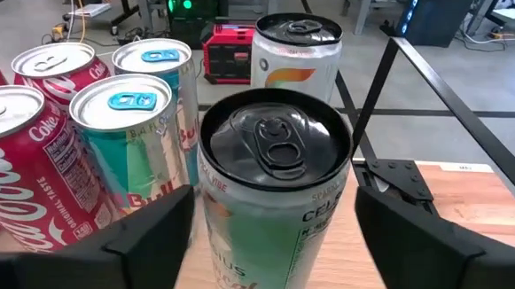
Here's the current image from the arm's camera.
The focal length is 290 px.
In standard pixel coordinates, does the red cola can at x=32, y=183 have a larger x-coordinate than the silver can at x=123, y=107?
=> no
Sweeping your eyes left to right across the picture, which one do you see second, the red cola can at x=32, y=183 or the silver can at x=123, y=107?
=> the silver can
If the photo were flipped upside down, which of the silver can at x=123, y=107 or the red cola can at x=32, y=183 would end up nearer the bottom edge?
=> the silver can
